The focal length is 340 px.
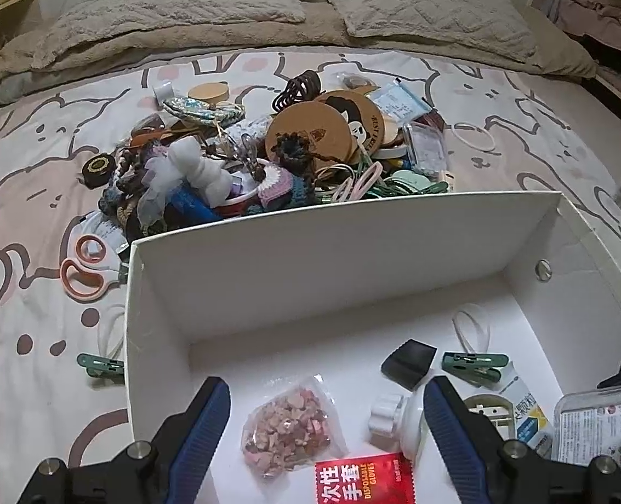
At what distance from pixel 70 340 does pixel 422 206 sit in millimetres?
300

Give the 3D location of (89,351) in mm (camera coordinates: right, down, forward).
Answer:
(-190, 77, 233)

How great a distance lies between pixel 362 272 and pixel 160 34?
2.442 feet

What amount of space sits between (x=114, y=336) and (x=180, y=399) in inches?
4.55

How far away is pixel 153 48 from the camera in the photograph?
618 millimetres

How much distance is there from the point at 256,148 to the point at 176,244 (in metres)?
0.25

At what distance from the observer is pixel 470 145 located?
476 millimetres

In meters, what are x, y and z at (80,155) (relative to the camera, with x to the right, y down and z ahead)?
(-0.336, -0.154, 0.397)

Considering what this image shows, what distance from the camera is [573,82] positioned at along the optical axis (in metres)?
0.88

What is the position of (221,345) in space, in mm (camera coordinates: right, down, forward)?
(-67, 68, 238)

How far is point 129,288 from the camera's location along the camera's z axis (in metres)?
0.13

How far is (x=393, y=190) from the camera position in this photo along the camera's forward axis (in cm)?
35.0

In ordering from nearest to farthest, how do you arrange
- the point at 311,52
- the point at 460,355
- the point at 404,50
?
the point at 460,355, the point at 311,52, the point at 404,50

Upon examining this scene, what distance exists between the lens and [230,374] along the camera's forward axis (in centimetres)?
22.5

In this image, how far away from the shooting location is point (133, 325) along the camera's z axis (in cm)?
12.6

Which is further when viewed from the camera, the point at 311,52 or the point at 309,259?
the point at 311,52

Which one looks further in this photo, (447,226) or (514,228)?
(514,228)

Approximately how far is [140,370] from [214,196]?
20.8cm

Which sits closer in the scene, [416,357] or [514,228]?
[416,357]

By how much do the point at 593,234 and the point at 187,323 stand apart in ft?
1.02

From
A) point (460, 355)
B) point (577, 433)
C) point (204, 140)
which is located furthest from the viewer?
point (204, 140)

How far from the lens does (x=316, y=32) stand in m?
0.70

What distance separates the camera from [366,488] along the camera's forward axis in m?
0.17
